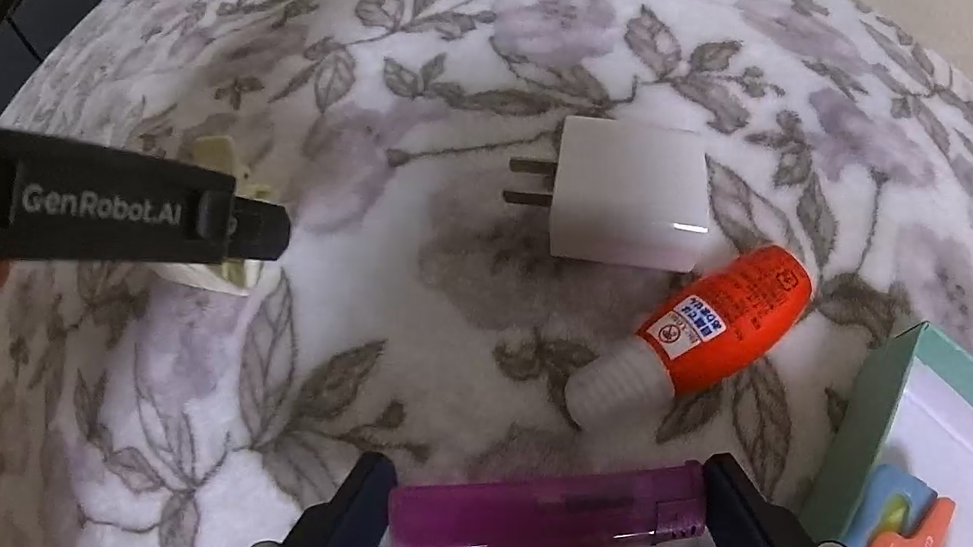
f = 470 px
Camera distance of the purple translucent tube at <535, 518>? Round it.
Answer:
10 cm.
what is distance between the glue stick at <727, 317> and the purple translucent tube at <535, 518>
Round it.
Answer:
7 cm.
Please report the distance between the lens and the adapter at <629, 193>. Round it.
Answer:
12 cm.
